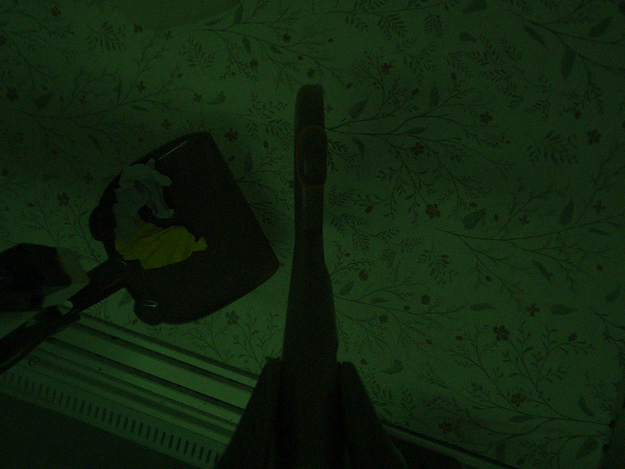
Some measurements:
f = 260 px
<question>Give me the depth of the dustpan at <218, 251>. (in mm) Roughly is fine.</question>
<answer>266mm</answer>
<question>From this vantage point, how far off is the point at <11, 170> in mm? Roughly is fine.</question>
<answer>371mm</answer>
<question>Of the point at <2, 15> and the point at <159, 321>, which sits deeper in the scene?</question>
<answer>the point at <2, 15></answer>
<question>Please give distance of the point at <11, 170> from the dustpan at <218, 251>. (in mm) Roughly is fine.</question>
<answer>368mm</answer>
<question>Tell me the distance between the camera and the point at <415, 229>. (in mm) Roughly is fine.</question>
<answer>334mm</answer>
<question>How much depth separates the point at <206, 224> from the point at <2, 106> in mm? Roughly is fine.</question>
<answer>108mm</answer>
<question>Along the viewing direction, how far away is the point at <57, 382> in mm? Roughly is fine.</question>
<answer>366mm</answer>
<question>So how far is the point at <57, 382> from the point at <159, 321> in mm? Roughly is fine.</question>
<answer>247mm</answer>
